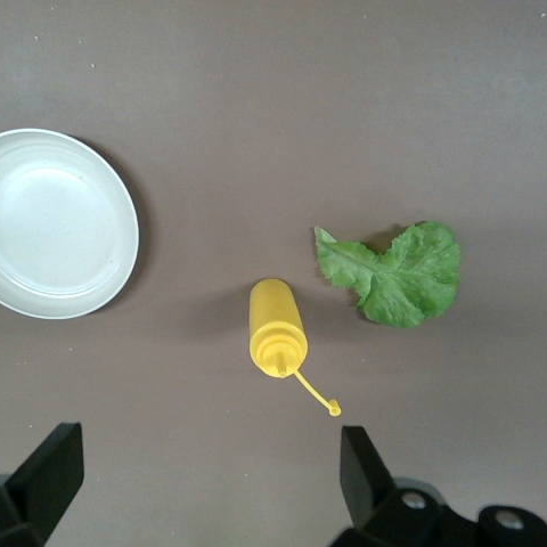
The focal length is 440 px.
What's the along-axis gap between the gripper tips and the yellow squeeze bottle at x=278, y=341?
Around 18.5cm.

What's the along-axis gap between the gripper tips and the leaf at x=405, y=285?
Around 31.5cm.

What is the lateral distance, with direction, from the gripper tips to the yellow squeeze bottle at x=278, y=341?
Right: 4.0cm.

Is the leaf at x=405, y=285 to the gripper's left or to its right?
Right.

